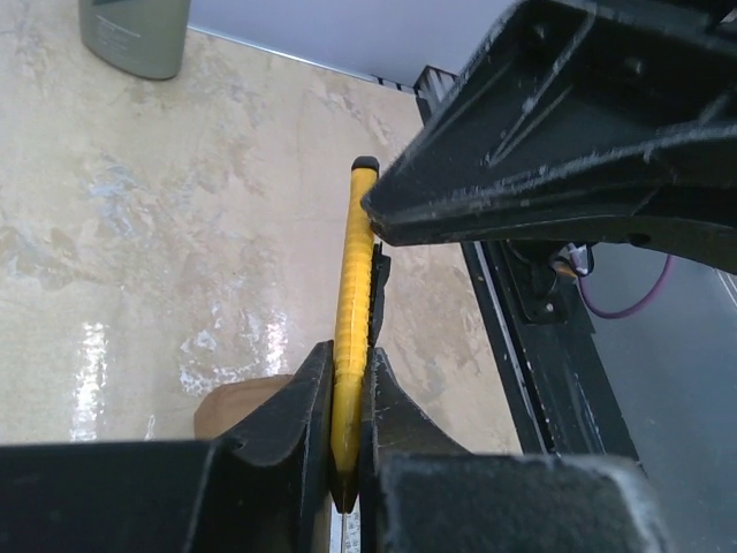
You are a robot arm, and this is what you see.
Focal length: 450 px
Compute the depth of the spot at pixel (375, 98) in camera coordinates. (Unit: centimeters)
56.6 cm
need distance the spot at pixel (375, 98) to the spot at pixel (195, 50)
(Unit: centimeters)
21.5 cm
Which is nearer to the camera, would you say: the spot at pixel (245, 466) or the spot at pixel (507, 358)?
the spot at pixel (245, 466)
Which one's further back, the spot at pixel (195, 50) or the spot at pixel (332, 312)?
the spot at pixel (195, 50)
